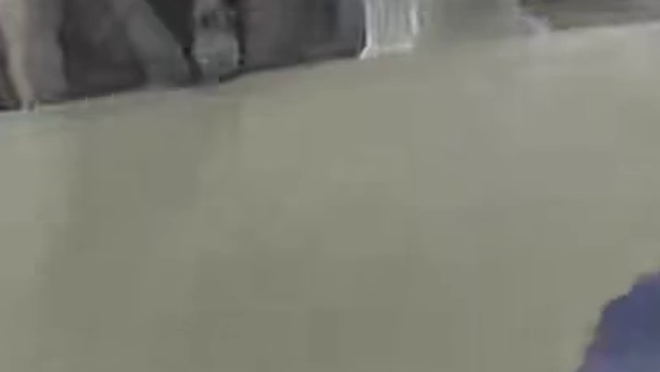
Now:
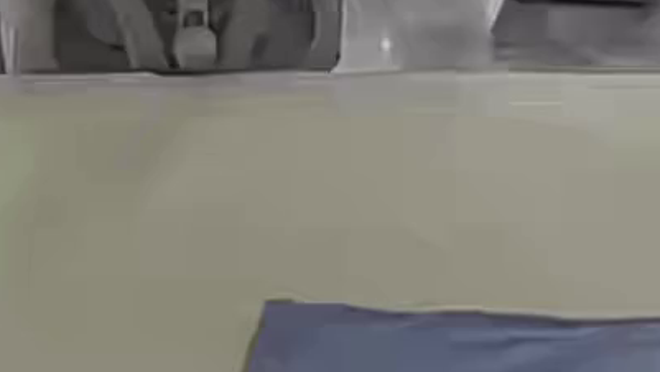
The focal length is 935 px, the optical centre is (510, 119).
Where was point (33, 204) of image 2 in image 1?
[62, 250]
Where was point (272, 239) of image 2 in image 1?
[324, 254]
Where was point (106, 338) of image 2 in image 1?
out of view
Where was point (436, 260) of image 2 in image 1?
[510, 254]
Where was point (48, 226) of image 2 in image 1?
[79, 273]
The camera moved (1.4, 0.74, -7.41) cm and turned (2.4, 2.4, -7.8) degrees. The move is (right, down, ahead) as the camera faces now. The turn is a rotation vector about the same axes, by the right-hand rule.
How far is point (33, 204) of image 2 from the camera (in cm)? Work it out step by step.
Match in image 1: (62, 250)
Lens distortion: too large to triangulate
Estimated depth ≈ 72.9 cm
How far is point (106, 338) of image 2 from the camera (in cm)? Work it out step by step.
Match in image 1: out of view, so can't triangulate
Estimated depth ≈ 54.4 cm
